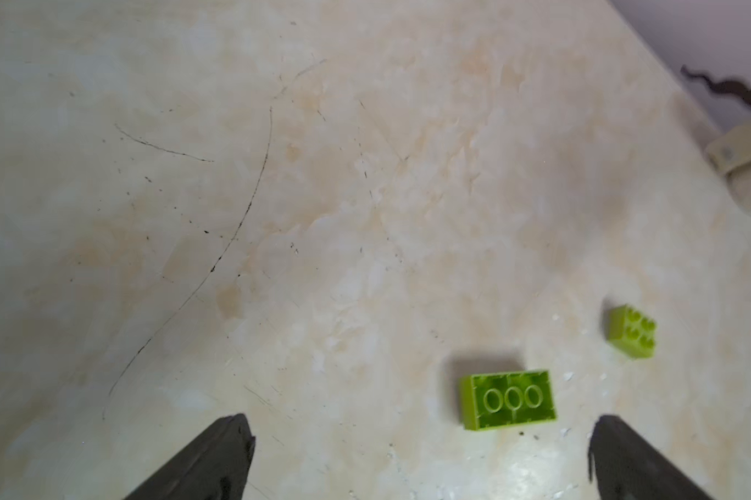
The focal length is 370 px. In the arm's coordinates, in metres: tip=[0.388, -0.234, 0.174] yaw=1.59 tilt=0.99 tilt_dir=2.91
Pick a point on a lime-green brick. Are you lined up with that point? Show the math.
Lime-green brick: at (510, 398)
Spot straight below the gripper: (324, 436)
Offset right in the image ≈ 0.123 m
Offset up in the image ≈ 0.021 m
Image right, in the arm's axes = (cos(yaw), sin(yaw)) = (cos(1.59), sin(1.59)) = (-0.019, 1.000)
Image up, in the arm's axes = (-sin(yaw), cos(yaw)) = (-1.000, -0.019)
Move = offset right · image right + offset up · image up = 0.123 · (-0.019, 1.000) + 0.021 · (-1.000, -0.019) = (-0.023, 0.123) m
New position = tip + move = (0.388, -0.234) + (-0.023, 0.123) = (0.365, -0.111) m
Distance to move = √((-0.023)² + 0.123²) = 0.125 m
Lined up (within 0.02 m)? 0.125 ≥ 0.02, so no
